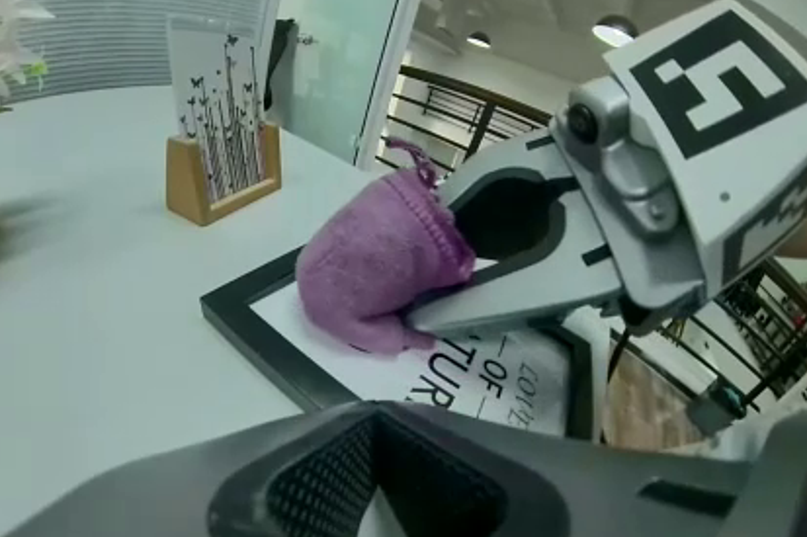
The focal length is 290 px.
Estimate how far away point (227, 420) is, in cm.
10.1
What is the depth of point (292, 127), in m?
2.699
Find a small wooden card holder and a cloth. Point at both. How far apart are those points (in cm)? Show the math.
Small wooden card holder: pixel (186, 178), depth ~ 18.4 cm
Cloth: pixel (395, 245), depth ~ 11.6 cm
Offset in the image plane ~ 14.9 cm
Depth offset = 18.4 - 11.6 = 6.8 cm
Total distance = sqrt(offset in the image plane**2 + depth offset**2) = sqrt(14.9**2 + 6.8**2) = 16.4 cm
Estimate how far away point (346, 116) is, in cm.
228.1
